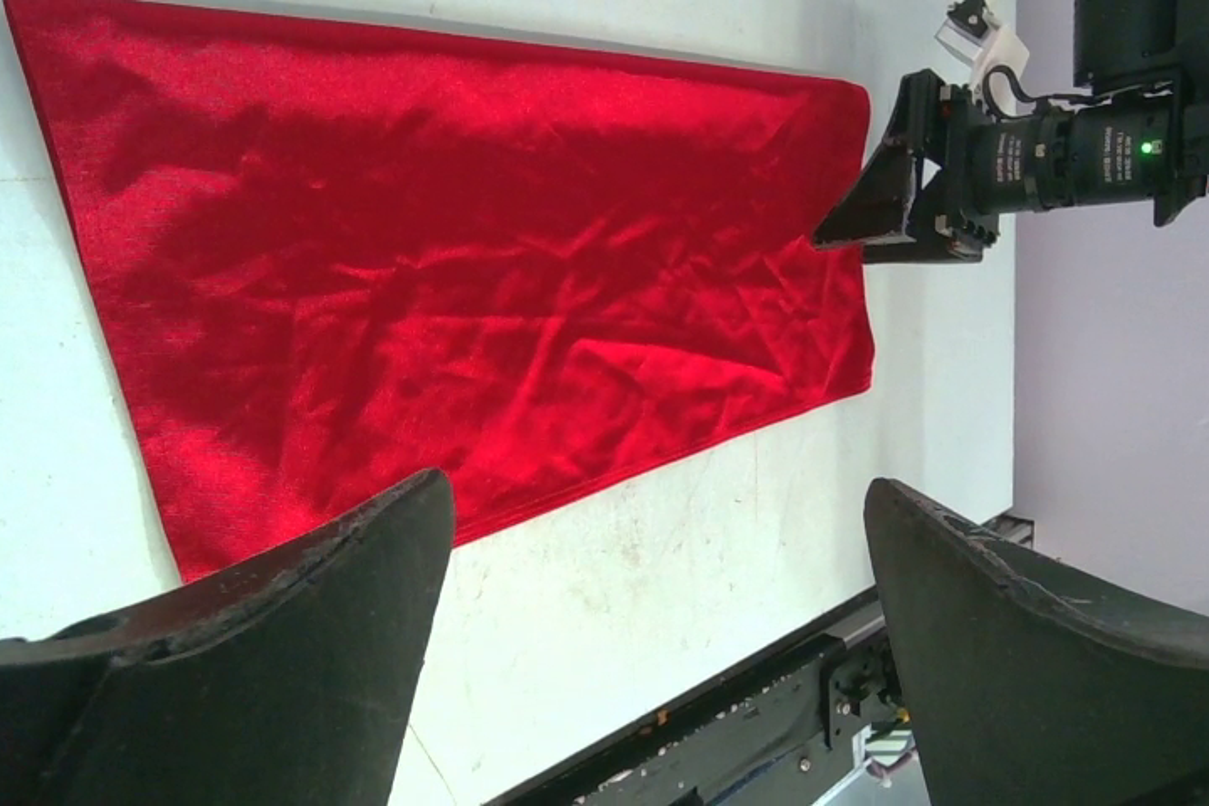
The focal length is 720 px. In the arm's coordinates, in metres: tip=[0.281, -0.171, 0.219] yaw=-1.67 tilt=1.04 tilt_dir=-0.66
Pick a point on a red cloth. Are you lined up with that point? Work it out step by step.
Red cloth: at (447, 259)
Spot straight below the gripper: (324, 426)
Offset right in the image ≈ 0.057 m
Offset up in the image ≈ 0.075 m
Image right, in the arm's axes = (cos(yaw), sin(yaw)) = (cos(-1.67), sin(-1.67)) = (-0.099, -0.995)
Image up, in the arm's axes = (-sin(yaw), cos(yaw)) = (0.995, -0.099)
Move = offset right · image right + offset up · image up = 0.057 · (-0.099, -0.995) + 0.075 · (0.995, -0.099) = (0.069, -0.064) m
Goal = tip + move = (0.281, -0.171) + (0.069, -0.064) = (0.350, -0.235) m
Length of the move = √(0.069² + (-0.064)²) = 0.094 m
Lined up (within 0.02 m)? 0.094 ≥ 0.02, so no
